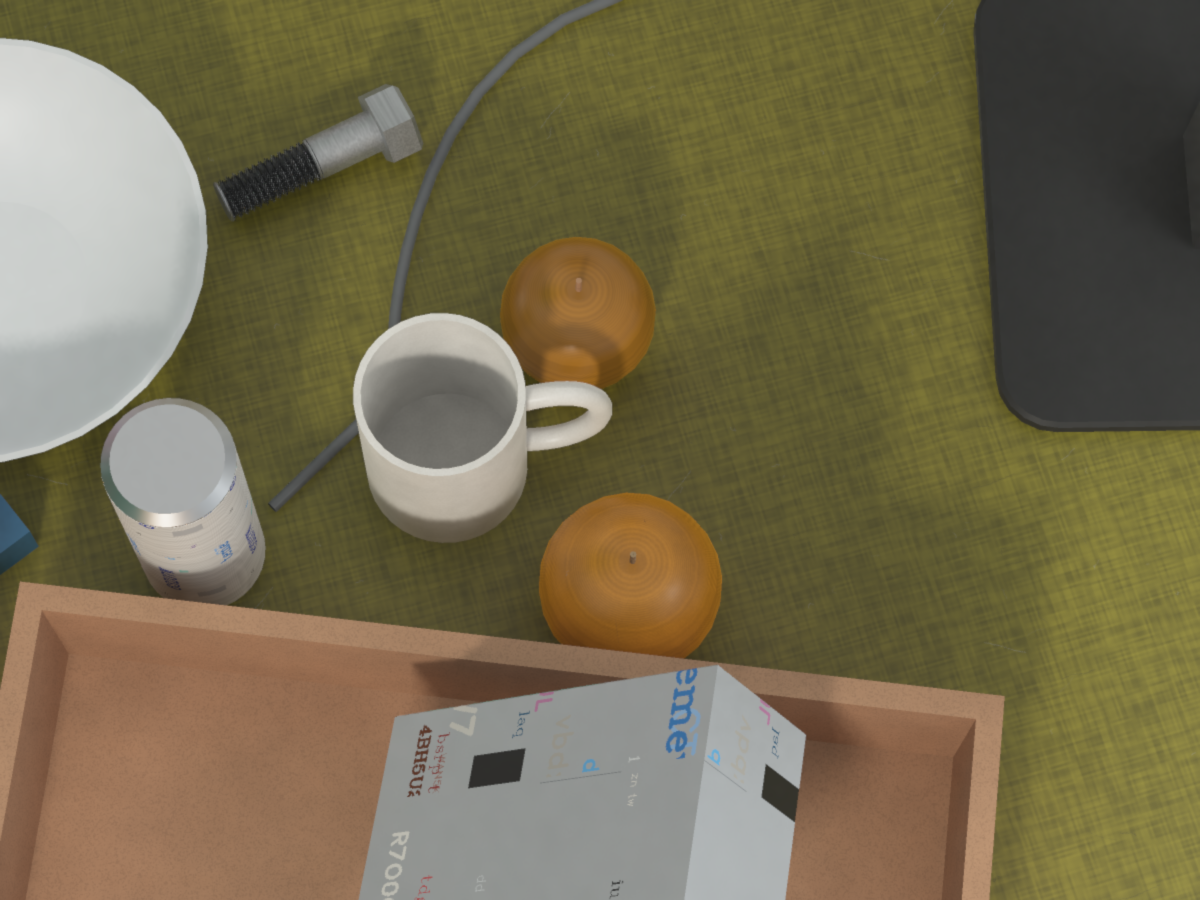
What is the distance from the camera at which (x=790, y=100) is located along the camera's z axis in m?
1.37

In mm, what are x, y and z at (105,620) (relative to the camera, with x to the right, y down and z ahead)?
(-200, 69, 1218)

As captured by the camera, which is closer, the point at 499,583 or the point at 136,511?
the point at 136,511

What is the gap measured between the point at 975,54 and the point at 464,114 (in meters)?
0.23

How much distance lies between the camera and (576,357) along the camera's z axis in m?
1.28

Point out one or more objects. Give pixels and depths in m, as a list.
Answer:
- mug (454,419): 1.317 m

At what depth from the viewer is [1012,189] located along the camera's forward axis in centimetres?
134.8

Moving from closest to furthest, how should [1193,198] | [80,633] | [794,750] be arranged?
[794,750] → [80,633] → [1193,198]

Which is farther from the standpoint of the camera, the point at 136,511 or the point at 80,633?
the point at 80,633

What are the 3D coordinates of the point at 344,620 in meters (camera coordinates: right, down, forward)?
(-0.103, 0.069, 1.215)

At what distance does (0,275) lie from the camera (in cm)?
133.4

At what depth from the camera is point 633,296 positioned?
4.206 feet

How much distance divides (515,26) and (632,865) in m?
0.45

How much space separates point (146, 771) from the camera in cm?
126.7

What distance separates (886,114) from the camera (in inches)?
53.93

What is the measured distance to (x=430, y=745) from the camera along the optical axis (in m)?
1.18

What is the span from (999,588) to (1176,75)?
0.26 meters

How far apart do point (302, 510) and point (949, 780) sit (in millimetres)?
301
